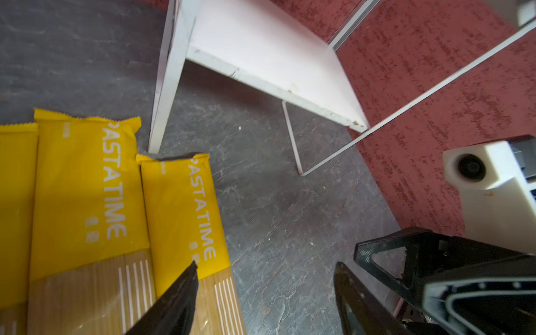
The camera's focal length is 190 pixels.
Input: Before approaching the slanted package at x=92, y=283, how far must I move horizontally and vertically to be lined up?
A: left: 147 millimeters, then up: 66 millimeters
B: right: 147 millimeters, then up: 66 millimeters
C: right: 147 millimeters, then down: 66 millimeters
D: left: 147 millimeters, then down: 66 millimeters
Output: D: left: 147 millimeters, then down: 66 millimeters
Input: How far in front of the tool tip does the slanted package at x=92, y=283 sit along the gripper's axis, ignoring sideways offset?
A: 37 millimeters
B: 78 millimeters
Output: A: 37 millimeters
